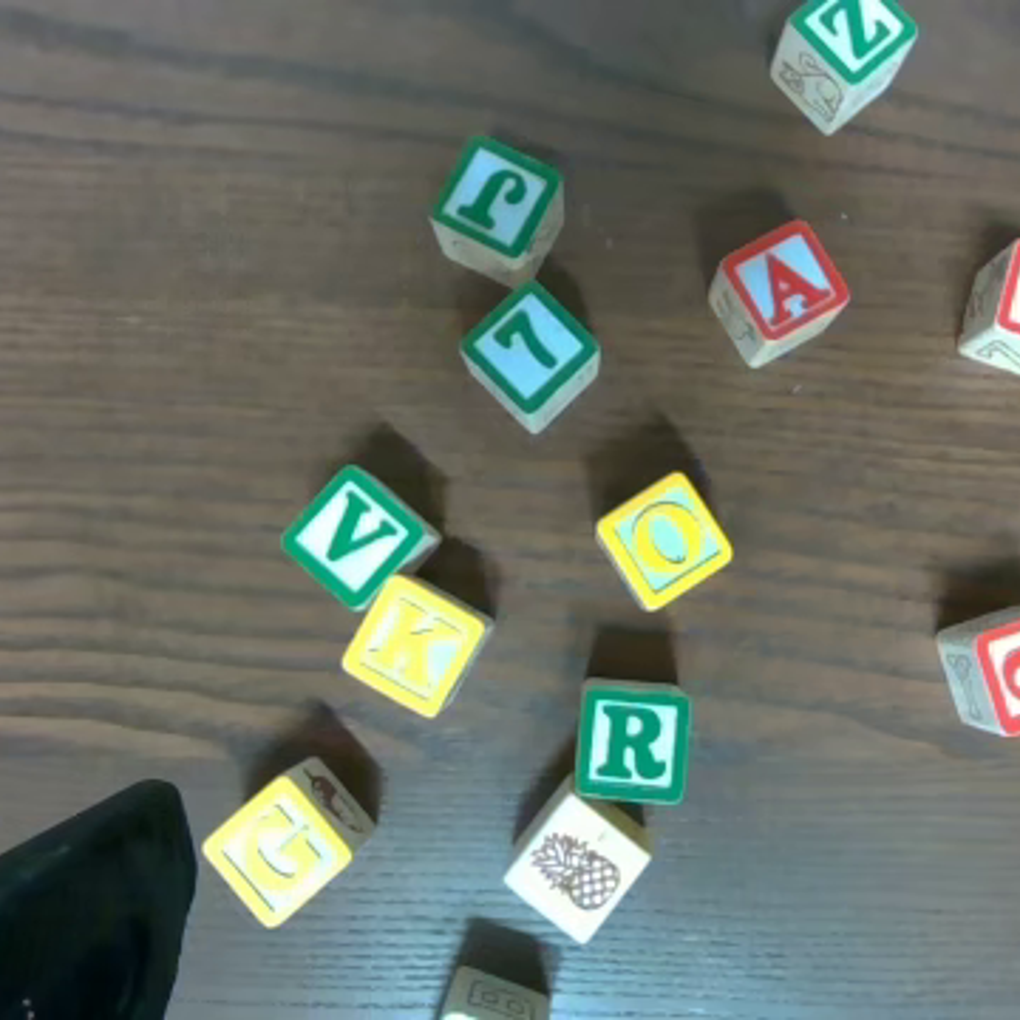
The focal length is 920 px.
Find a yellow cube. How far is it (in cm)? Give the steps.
Position in the image: (661, 536)
Endpoints: (635, 496), (693, 587)
Size in the image = √((693 − 635)² + (587 − 496)²) = 108 px
Physical size ≈ 3.0 cm
Depth = focal length × physical size ÷ size in the image = 920 × 3.0 ÷ 108 = 25.6 cm
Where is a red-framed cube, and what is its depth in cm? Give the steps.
Position in the image: (780, 296)
Endpoints: (751, 245), (805, 342)
Size in the image = √((805 − 751)² + (342 − 245)²) = 111 px
Physical size ≈ 3.2 cm
Depth = focal length × physical size ÷ size in the image = 920 × 3.2 ÷ 111 = 26.5 cm
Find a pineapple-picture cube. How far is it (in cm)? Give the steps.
Position in the image: (585, 848)
Endpoints: (539, 909), (616, 810)
Size in the image = √((616 − 539)² + (909 − 810)²) = 125 px
Physical size ≈ 3.3 cm
Depth = focal length × physical size ÷ size in the image = 920 × 3.3 ÷ 125 = 24.3 cm
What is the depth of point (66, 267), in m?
0.288
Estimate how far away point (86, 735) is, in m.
0.275
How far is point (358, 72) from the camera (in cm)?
29.9
